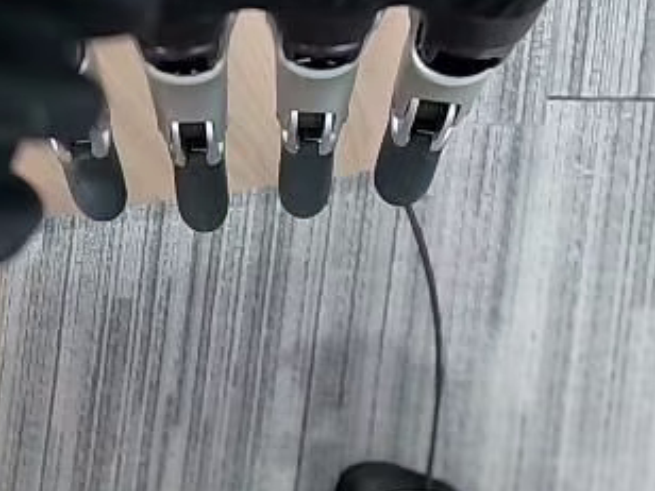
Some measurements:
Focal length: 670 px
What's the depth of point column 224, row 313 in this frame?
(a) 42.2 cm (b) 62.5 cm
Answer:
(b) 62.5 cm
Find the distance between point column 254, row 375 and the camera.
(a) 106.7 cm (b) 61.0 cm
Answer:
(b) 61.0 cm
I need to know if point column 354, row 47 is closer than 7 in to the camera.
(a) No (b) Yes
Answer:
(b) Yes
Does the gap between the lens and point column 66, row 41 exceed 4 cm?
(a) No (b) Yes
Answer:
(b) Yes
